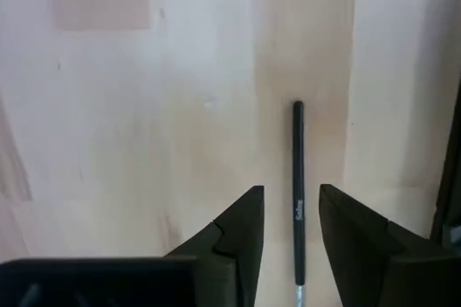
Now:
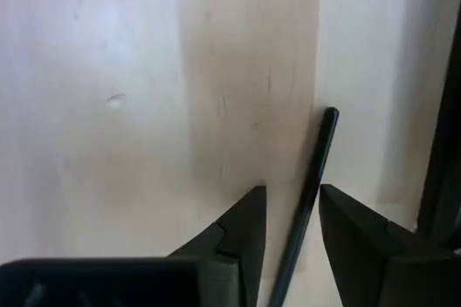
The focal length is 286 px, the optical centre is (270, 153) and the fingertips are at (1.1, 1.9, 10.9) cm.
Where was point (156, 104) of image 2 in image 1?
[236, 105]
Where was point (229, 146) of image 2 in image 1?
[285, 138]
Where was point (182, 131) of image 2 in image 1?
[253, 127]
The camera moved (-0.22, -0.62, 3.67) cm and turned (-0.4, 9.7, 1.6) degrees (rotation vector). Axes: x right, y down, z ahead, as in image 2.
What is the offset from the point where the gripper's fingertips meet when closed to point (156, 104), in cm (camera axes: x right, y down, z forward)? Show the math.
Match in image 1: (236, 105)
Lens distortion: small
Corrected for the turn = (236, 105) rotated by (0.4, -9.7, -1.6) degrees = (184, 103)
Shift in x = 184 - 156 = 28 px
Pixels from centre = 184 - 270 = -86 px
Depth = (focal length * move right - pixels from centre * move ahead) / shift = (286 * (-0.22) - (-86) * 3.67) / 28 = (-62.92 - (-315.62)) / 28 = 252.7 / 28 = 9.0 cm
Right of the camera = (x - centre x) * depth / focal length = (156 - 270) * 9.0 / 286 = -3.6 cm
Down from the camera = (y - centre y) * depth / focal length = (104 - 153) * 9.0 / 286 = -1.5 cm
Offset = (right, down, depth) - fingertips = (-3.6, -1.5, 9.0) - (1.1, 1.9, 10.9) = (-4.7, -3.4, -1.9) cm
Between the fingers? no
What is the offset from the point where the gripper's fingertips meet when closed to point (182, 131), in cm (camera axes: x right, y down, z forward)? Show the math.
Match in image 1: (253, 127)
Lens distortion: small
Corrected for the turn = (253, 127) rotated by (0.4, -9.7, -1.6) degrees = (203, 125)
Shift in x = 203 - 182 = 21 px
Pixels from centre = 203 - 270 = -67 px
Depth = (focal length * move right - pixels from centre * move ahead) / shift = (286 * (-0.22) - (-67) * 3.67) / 21 = (-62.92 - (-245.89)) / 21 = 182.97 / 21 = 8.7 cm
Right of the camera = (x - centre x) * depth / focal length = (182 - 270) * 8.7 / 286 = -2.7 cm
Down from the camera = (y - centre y) * depth / focal length = (131 - 153) * 8.7 / 286 = -0.7 cm
Offset = (right, down, depth) - fingertips = (-2.7, -0.7, 8.7) - (1.1, 1.9, 10.9) = (-3.8, -2.6, -2.2) cm
Between the fingers? no
